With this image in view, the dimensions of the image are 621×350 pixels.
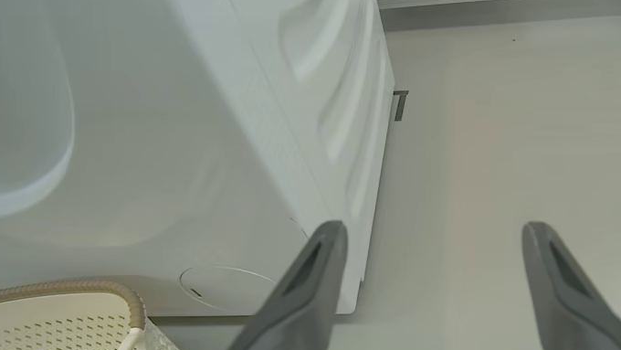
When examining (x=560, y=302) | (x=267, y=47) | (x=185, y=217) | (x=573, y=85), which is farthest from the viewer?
(x=573, y=85)

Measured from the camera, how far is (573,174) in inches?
21.24

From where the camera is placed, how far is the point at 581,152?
0.56 meters

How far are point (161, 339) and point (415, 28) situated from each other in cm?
73.8

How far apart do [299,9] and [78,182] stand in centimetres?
22.1

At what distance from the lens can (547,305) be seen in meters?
0.08

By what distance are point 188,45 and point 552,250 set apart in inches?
9.02

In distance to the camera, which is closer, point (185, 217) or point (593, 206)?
point (185, 217)

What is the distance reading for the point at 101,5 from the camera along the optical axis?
0.863 feet

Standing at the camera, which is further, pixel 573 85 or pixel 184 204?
pixel 573 85

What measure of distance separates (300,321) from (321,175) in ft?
1.13

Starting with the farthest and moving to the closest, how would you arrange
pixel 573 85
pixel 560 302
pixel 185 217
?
pixel 573 85, pixel 185 217, pixel 560 302

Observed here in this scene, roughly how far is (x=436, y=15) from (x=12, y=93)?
30.69 inches

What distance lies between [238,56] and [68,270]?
1.007 ft

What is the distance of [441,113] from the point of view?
0.70 meters

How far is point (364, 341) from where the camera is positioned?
1.549 feet

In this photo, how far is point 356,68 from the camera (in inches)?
22.54

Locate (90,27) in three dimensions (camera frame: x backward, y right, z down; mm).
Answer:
(-273, -112, -76)

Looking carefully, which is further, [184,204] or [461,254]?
[461,254]

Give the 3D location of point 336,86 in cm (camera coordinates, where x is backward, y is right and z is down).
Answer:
(-48.4, 2.8, -9.2)

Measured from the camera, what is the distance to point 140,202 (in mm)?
380

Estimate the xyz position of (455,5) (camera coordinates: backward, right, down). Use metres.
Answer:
(-0.930, 0.299, -0.355)

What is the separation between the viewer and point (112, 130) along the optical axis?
0.33 m
